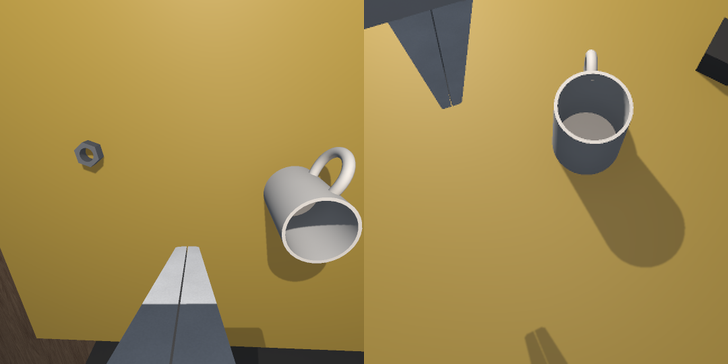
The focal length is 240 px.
Input: Tell me the distance from the viewpoint to the mug at (317, 221). In cm, please.
Output: about 25.7 cm
Input: Is distance camera to the nut at (84, 155) smaller than 10 cm? Reply YES or NO.
Output: NO
Input: What's the depth to the spot at pixel (131, 60) (cm)?
Output: about 25.2 cm
Input: The nut at (84, 155) is how far from the mug at (317, 221) (cm)?
Output: about 27.7 cm
Input: I'd like the distance from the camera to the spot at pixel (285, 20). In cm, please.
Output: about 22.0 cm
Input: From where this photo was taken, how far away is the spot at pixel (232, 349) (cm)?
Output: about 59.7 cm
